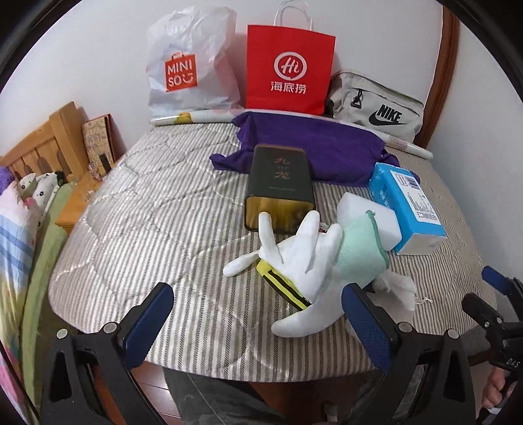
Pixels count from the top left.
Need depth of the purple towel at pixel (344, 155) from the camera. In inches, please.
15.5 inches.
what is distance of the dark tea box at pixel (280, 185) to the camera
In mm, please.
226 millimetres.
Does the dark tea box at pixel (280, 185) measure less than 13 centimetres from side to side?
Yes.
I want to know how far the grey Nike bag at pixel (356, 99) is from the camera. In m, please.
0.442 metres.
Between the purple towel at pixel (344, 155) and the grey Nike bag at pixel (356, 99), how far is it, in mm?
236 millimetres.
